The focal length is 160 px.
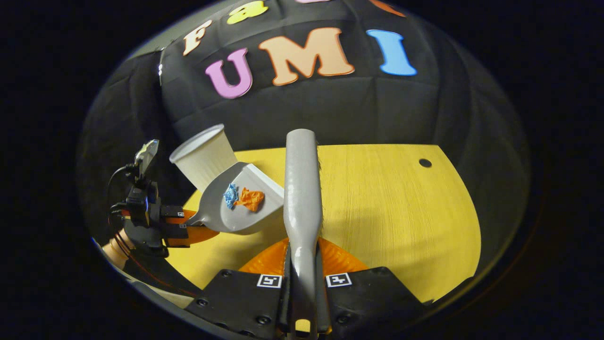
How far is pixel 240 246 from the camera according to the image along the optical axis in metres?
0.32

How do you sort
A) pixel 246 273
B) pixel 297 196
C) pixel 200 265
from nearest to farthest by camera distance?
pixel 246 273 < pixel 297 196 < pixel 200 265

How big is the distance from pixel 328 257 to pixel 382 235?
0.820 feet

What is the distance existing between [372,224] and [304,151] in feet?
0.90

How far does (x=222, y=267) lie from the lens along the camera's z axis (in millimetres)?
269

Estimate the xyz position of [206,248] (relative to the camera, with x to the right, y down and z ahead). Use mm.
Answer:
(-272, 239, 315)

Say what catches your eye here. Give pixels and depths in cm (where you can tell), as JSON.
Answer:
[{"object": "grey broom", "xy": [302, 189], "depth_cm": 12.5}, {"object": "round desktop", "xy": [401, 212], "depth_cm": 30.4}, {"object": "bin", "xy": [203, 156]}, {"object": "dustpan", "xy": [243, 208]}]

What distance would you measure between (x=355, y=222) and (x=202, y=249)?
42.7cm

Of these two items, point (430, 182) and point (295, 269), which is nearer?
point (295, 269)

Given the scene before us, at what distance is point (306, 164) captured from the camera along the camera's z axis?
13.8 cm

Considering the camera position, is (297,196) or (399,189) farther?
(399,189)

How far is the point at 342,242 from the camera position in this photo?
286 millimetres

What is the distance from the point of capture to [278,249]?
0.358 ft

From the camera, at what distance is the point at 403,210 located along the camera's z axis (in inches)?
12.09

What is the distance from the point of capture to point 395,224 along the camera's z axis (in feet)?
0.94

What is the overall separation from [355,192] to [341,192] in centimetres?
3.7

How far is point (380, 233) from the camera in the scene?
0.913ft

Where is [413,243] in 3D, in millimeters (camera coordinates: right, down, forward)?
(240, 172, 230)
